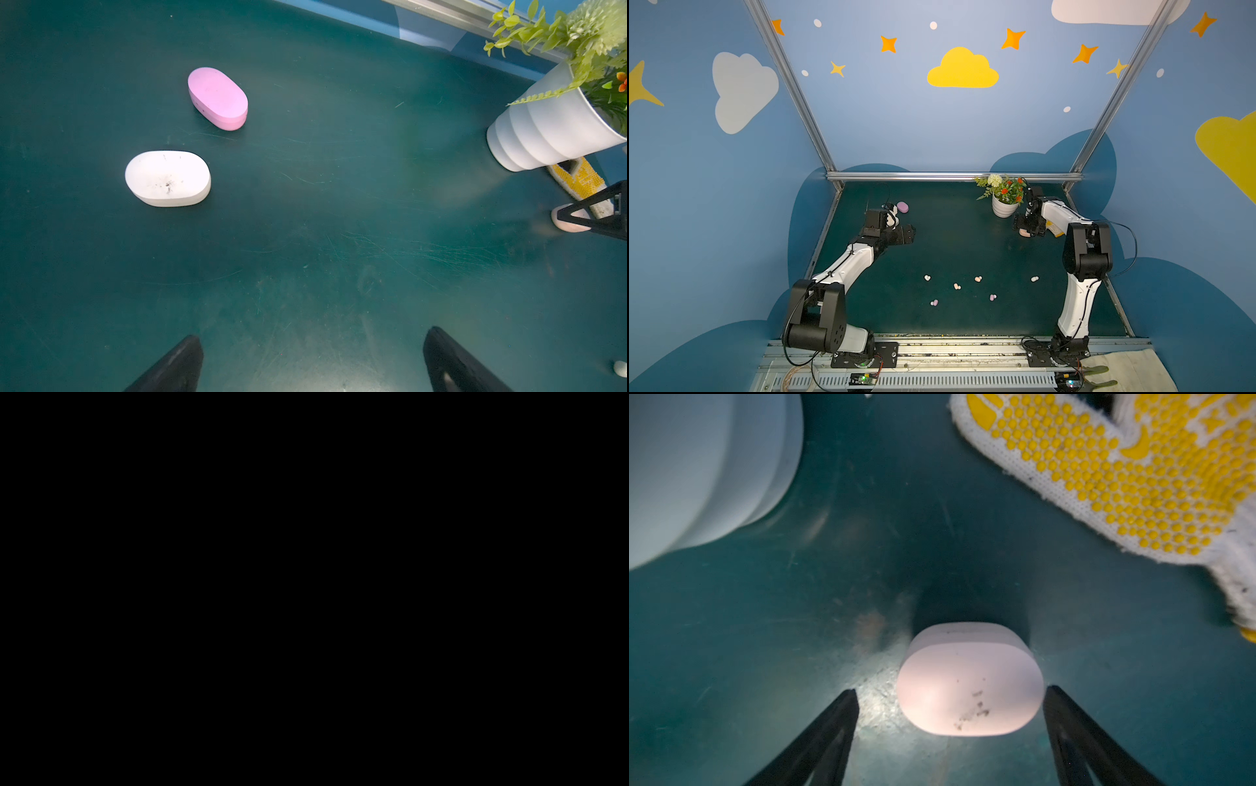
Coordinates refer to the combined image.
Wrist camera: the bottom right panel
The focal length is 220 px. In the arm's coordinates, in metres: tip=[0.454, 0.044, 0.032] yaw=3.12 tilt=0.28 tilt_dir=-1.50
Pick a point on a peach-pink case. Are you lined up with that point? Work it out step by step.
Peach-pink case: pixel (968, 665)
Going straight down, the gripper lands at: (942, 698)
Error right in the picture ~ 0.011 m
Error up in the picture ~ 0.017 m
Picture right, in the arm's axes = (cos(yaw), sin(yaw)) = (cos(3.12), sin(3.12)) = (-1.000, 0.022)
Picture up, in the arm's axes = (-sin(yaw), cos(yaw)) = (-0.022, -1.000)
Move = error right * picture right + error up * picture up = 0.011 * (-1.000, 0.022) + 0.017 * (-0.022, -1.000) = (-0.011, -0.017) m
Goal = tip + move = (0.454, 0.044) + (-0.011, -0.017) = (0.443, 0.027) m
Length of the move = sqrt((-0.011)**2 + (-0.017)**2) = 0.02025 m
Lined up (within 0.02 m)? 0.02025 >= 0.02, so no
